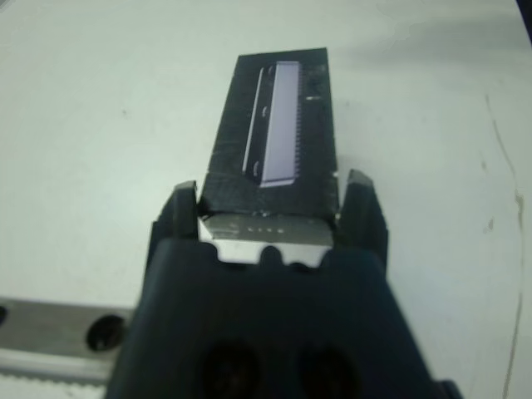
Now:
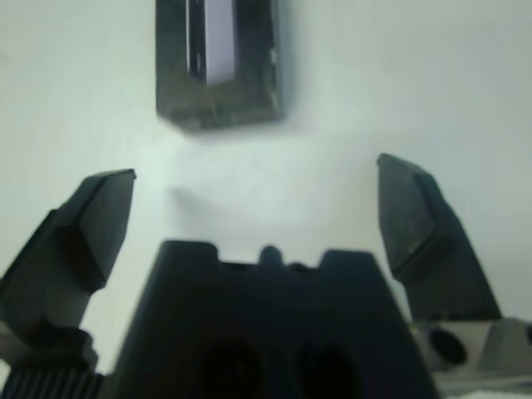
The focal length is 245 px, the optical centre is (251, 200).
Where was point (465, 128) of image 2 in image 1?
[403, 257]
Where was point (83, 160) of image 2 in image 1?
[155, 207]
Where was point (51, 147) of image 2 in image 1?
[135, 192]
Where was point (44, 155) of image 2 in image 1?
[128, 195]
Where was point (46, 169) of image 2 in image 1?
[126, 205]
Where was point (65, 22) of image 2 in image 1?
[173, 120]
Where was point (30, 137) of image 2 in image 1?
[122, 181]
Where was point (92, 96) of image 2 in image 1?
[176, 169]
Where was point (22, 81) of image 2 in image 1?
[130, 144]
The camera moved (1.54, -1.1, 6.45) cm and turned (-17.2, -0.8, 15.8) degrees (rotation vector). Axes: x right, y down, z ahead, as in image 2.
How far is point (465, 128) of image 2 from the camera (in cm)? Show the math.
Same point in image 1: (403, 257)
Lens distortion: small
Corrected for the turn = (403, 257) rotated by (17.2, 0.8, -15.8) degrees = (408, 139)
Parallax in x = 408 - 465 = -57 px
Pixels from centre = 408 - 251 = 157 px
Depth = (focal length * move right - pixels from centre * move ahead) / parallax = (245 * 1.54 - 157 * 6.45) / (-57) = (377.3 - 1012.65) / (-57) = -635.35 / (-57) = 11.1 cm
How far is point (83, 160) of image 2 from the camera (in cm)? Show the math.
Same point in image 1: (155, 207)
Lens distortion: small
Corrected for the turn = (155, 207) rotated by (17.2, 0.8, -15.8) degrees = (152, 159)
Parallax in x = 152 - 83 = 69 px
Pixels from centre = 152 - 251 = -99 px
Depth = (focal length * move right - pixels from centre * move ahead) / parallax = (245 * 1.54 - (-99) * 6.45) / 69 = (377.3 - (-638.55)) / 69 = 1015.85 / 69 = 14.7 cm
